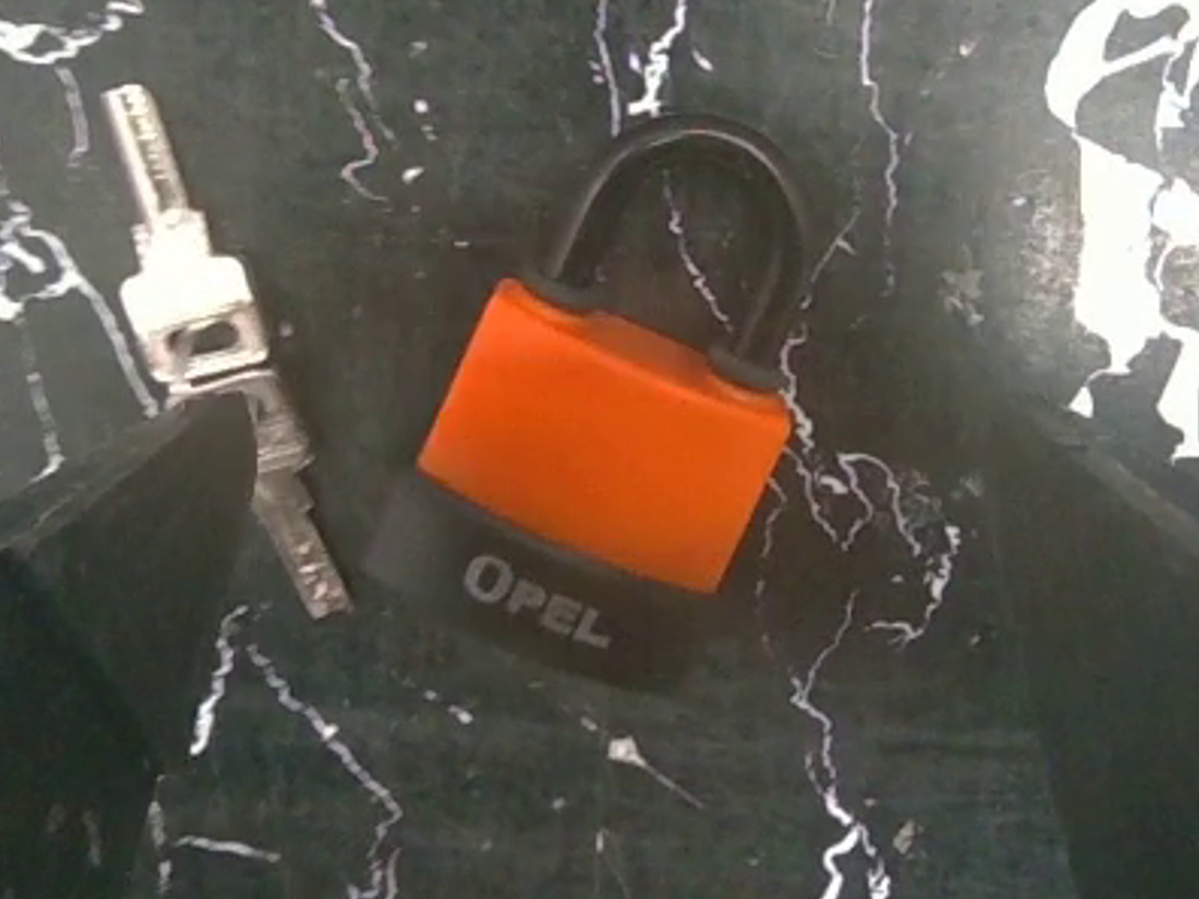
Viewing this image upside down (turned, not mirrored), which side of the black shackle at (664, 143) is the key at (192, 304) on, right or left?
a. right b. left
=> a
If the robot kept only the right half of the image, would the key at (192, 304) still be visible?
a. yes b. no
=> b
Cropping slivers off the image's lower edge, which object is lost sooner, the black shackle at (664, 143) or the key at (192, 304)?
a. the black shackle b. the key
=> b
